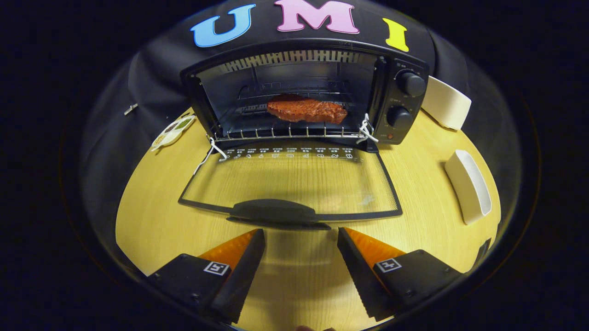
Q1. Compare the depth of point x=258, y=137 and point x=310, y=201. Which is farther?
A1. point x=258, y=137

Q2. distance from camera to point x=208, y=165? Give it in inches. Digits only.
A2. 9.8

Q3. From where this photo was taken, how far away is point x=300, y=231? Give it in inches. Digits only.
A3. 6.3

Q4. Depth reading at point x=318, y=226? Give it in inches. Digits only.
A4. 6.4

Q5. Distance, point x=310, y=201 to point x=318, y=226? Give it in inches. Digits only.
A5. 1.5

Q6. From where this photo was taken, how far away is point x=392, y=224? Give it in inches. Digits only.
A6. 5.9

